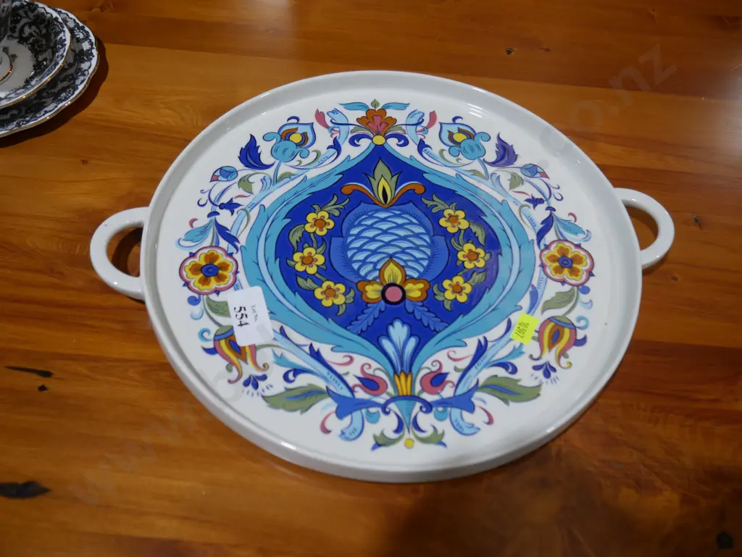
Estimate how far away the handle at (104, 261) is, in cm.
40.5
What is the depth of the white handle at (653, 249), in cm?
44.0
